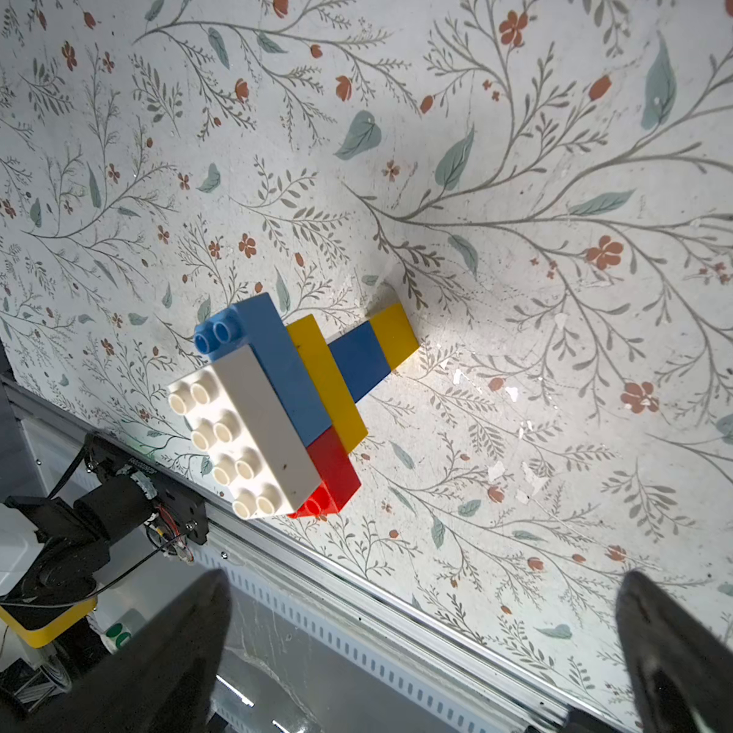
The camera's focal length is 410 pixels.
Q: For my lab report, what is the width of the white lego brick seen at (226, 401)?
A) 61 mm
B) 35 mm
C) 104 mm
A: B
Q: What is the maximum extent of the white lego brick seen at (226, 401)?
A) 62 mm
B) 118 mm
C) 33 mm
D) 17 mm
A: A
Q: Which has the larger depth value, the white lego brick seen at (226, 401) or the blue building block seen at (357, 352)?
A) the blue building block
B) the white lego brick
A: A
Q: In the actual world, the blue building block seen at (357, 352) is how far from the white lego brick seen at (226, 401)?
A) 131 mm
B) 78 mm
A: B
